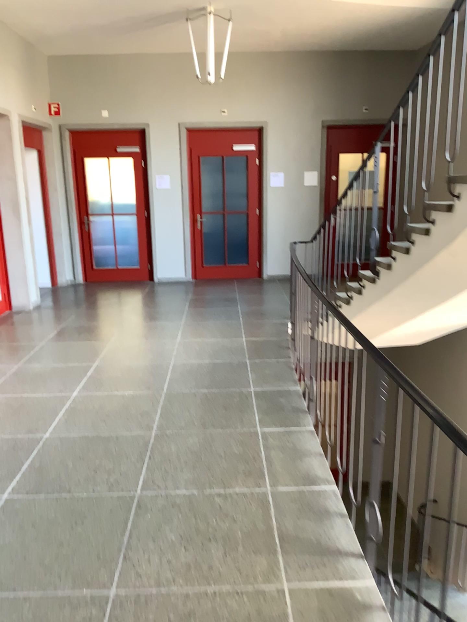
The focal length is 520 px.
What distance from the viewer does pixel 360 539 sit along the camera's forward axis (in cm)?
233

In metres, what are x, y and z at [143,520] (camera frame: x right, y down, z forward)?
(-0.43, 1.04, 2.50)

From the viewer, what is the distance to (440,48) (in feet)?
9.84

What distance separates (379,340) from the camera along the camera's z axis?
4.89 meters

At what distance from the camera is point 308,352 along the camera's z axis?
11.5 ft

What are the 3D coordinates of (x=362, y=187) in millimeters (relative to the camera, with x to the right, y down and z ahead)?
(1119, -1009, 4461)

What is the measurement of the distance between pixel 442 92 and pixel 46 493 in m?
3.10

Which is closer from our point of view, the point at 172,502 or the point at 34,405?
the point at 172,502

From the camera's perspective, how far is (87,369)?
450 cm

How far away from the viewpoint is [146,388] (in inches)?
161

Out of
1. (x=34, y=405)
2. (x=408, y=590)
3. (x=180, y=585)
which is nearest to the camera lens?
(x=408, y=590)

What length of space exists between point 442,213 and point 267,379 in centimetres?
192

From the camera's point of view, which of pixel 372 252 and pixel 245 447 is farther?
pixel 372 252

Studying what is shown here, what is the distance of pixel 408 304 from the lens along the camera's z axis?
4.16m

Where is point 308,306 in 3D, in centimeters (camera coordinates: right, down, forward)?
(50, 1, 338)

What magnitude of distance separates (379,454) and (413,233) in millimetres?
2005

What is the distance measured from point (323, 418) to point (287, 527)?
90cm

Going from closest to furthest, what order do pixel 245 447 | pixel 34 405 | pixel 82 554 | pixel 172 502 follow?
1. pixel 82 554
2. pixel 172 502
3. pixel 245 447
4. pixel 34 405

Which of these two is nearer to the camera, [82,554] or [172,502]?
[82,554]

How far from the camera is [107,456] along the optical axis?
3.07 m

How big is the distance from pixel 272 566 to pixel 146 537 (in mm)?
599

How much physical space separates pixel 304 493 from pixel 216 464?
0.55 meters

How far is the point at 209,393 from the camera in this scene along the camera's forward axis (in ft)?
13.1
